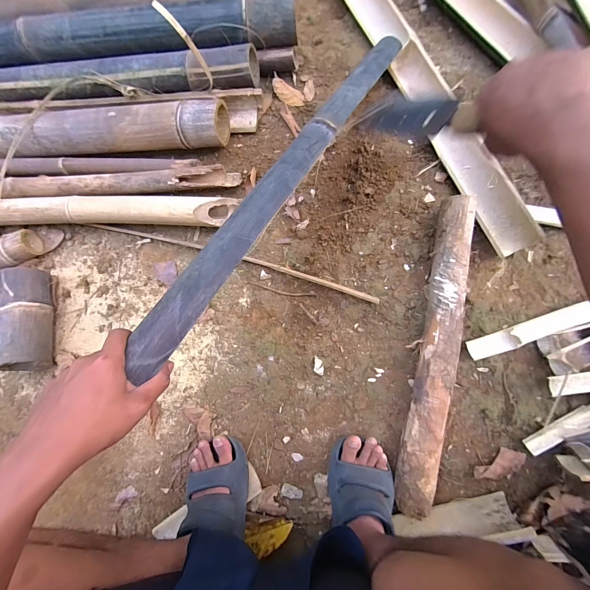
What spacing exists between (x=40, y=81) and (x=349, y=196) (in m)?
0.846

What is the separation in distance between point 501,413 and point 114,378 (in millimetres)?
659

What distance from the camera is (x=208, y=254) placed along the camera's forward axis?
0.367m

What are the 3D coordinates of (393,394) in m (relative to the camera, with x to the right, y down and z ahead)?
(0.203, 0.206, 0.598)

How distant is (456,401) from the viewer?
0.582 meters

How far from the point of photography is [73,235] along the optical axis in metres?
0.729

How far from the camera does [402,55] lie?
68.3 cm

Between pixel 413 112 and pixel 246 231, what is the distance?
32.6cm

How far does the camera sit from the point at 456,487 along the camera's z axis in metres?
0.565

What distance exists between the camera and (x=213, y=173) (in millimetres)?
670

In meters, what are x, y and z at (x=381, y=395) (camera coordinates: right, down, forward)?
(0.178, 0.208, 0.597)

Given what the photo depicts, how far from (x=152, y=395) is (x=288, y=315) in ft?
1.197

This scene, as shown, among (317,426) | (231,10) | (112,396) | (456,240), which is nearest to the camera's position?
(112,396)

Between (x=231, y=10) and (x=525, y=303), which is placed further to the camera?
(x=231, y=10)

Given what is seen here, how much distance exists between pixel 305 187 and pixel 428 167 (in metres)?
0.275

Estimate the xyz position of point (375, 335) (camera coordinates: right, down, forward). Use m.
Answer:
(0.169, 0.085, 0.607)

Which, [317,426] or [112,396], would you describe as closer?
[112,396]

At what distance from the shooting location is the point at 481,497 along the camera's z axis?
1.809 ft

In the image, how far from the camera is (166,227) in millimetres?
709

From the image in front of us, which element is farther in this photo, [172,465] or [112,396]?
[172,465]

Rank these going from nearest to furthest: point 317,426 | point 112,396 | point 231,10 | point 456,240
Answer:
point 112,396
point 456,240
point 317,426
point 231,10

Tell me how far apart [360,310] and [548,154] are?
404 millimetres

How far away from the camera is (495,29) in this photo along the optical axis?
0.684 metres
